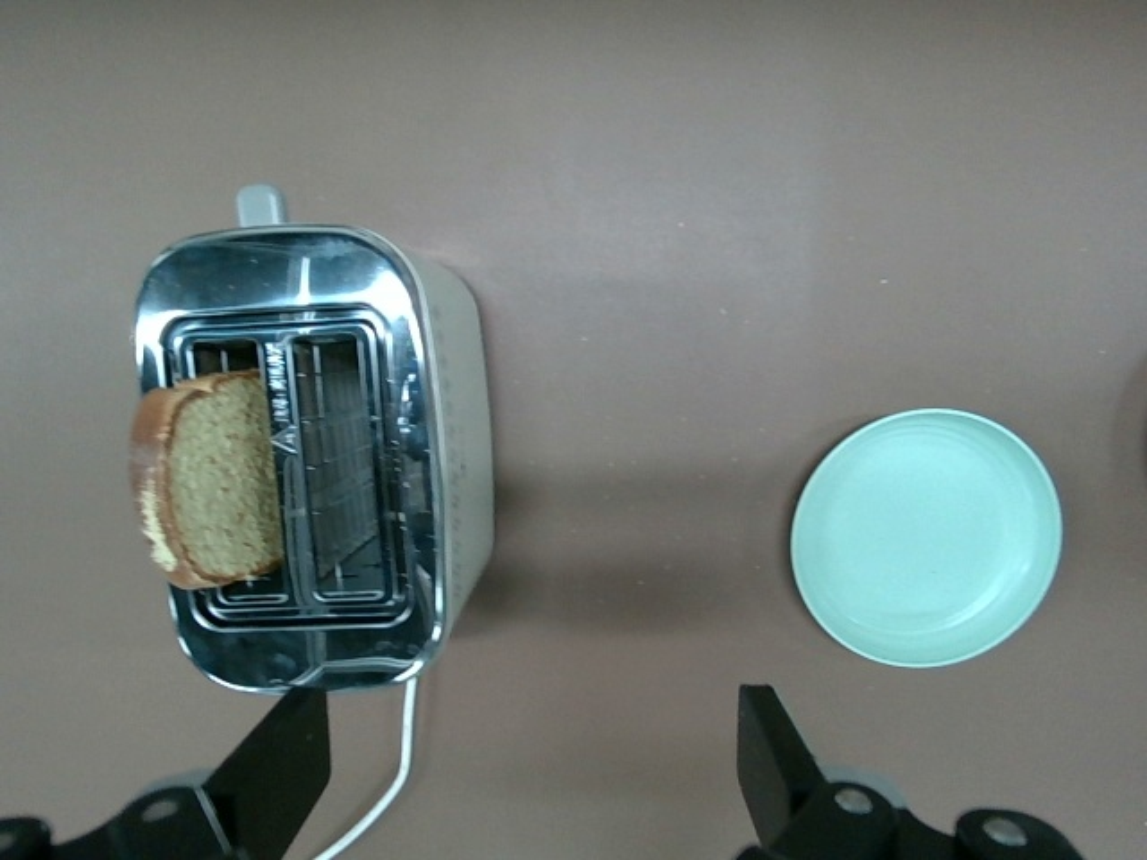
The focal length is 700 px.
Q: Can you tell me if the bread slice is right or left of the blue plate @ (x=929, y=520) in this shot?
A: Left
Q: Keeping the blue plate @ (x=929, y=520) where it is, which way must the toaster be moved to reach it, right or left?
A: Right
Q: Up or down: where is the blue plate @ (x=929, y=520) in the image relative to the toaster?
A: Down
Q: What depth direction, closer to the camera or farther from it, takes the bread slice to the blue plate @ (x=929, y=520)?
A: Farther
Q: Suppose the fingers open to 9 cm. Is the blue plate @ (x=929, y=520) narrow enough to slip between them? Yes or no?
A: No
Q: To get to the bread slice, does the toaster need to travel up or down in the frame?
A: Down
Q: To get to the toaster, which way along the depth axis does the blue plate @ (x=929, y=520) move, closer to the camera or farther from it?
A: Closer
